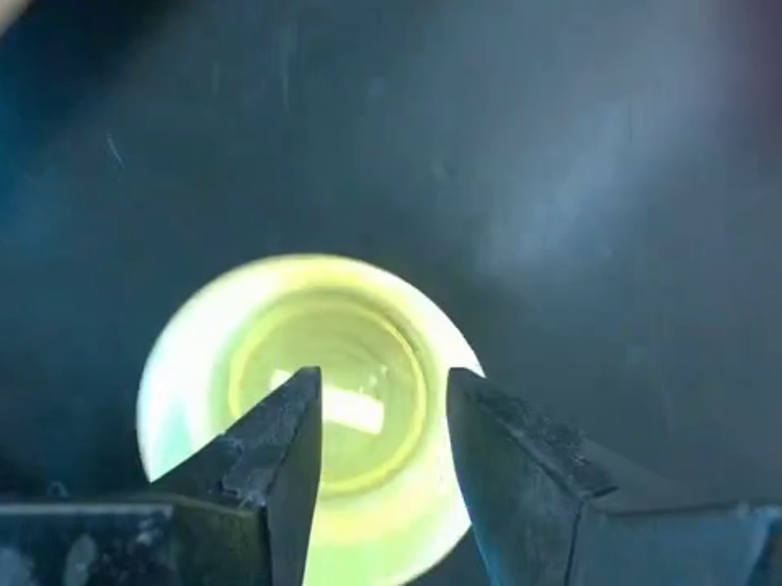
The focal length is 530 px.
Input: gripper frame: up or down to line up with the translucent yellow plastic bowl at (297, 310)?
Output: Down.
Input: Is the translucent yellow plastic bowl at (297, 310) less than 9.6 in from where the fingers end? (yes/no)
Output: Yes.
